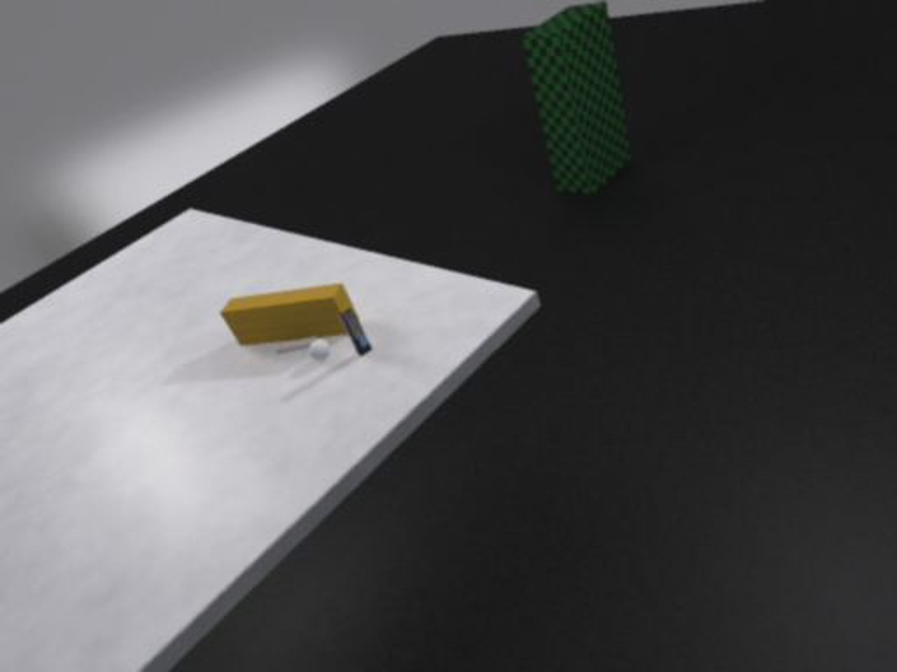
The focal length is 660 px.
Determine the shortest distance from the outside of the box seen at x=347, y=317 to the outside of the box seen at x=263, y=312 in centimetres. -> 5.2
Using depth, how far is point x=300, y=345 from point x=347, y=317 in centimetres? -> 13.8
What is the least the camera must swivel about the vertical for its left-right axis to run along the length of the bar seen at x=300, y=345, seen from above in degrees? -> 5
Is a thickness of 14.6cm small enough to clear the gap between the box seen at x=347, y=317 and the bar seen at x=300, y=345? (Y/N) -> N
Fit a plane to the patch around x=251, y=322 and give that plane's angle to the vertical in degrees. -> 0
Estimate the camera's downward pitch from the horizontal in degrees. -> 35
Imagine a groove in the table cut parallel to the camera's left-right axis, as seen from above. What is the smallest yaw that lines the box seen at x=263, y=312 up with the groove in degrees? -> 14
